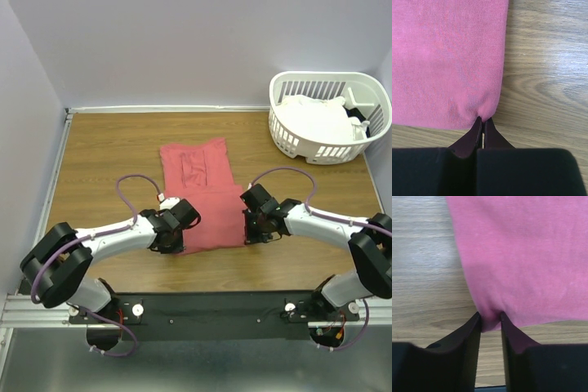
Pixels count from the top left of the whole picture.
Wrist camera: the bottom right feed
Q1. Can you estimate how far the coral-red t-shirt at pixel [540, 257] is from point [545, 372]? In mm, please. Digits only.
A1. 105

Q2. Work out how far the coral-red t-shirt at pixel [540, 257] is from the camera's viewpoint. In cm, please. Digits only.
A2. 12.1

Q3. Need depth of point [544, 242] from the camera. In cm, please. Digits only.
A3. 11.6

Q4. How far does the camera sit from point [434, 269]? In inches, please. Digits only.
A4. 5.0

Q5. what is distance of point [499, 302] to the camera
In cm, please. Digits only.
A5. 13.9

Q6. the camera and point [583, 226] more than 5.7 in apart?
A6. No.

